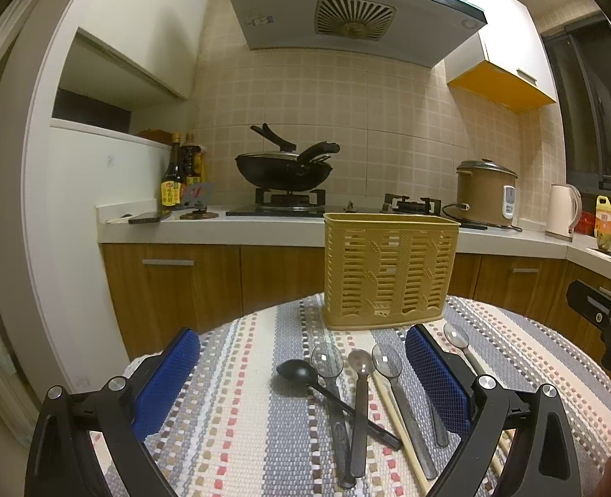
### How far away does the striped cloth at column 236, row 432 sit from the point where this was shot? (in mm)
~167 millimetres

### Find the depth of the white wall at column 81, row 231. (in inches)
~17.5 inches

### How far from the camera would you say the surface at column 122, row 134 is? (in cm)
~56.5 centimetres

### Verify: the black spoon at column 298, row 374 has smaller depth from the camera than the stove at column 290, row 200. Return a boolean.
true

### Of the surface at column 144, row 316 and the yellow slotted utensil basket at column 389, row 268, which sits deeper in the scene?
the surface at column 144, row 316

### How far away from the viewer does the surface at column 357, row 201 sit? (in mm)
~1105 millimetres

